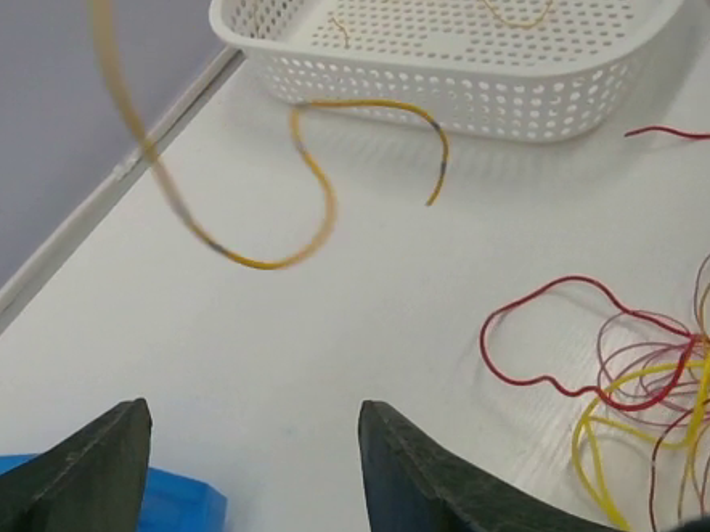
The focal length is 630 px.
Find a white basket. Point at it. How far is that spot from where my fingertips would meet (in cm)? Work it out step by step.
Where the fingertips would meet: pixel (252, 412), depth ≈ 14.9 cm
White basket: pixel (495, 81), depth ≈ 40.1 cm
Forward = object depth - fingertip depth = 40.1 - 14.9 = 25.2 cm
Right of the fingertips ≈ 14.6 cm
Down from the fingertips ≈ -18.4 cm
Straight-line distance = √(forward² + right² + down²) = √(25.2² + 14.6² + (-18.4)²) = 34.4 cm
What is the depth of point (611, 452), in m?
0.342
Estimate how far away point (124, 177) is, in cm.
60.3
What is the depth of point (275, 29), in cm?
58.8
